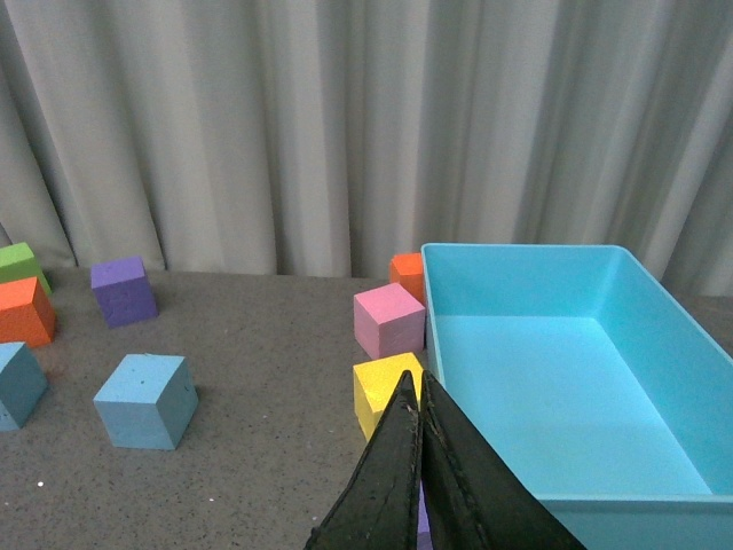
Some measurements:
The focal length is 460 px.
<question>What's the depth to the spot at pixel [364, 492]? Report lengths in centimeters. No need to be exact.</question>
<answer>It's about 7 cm away.</answer>
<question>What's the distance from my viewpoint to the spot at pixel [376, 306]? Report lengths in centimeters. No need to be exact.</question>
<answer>Roughly 50 cm from the viewpoint.</answer>
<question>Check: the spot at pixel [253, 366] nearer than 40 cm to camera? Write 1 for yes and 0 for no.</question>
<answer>0</answer>
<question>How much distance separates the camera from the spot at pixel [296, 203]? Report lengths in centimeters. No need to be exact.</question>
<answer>Approximately 64 cm.</answer>
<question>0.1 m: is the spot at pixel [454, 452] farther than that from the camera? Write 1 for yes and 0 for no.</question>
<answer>0</answer>
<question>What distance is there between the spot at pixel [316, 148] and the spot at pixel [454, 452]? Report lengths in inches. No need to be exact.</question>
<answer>Approximately 22 in.</answer>
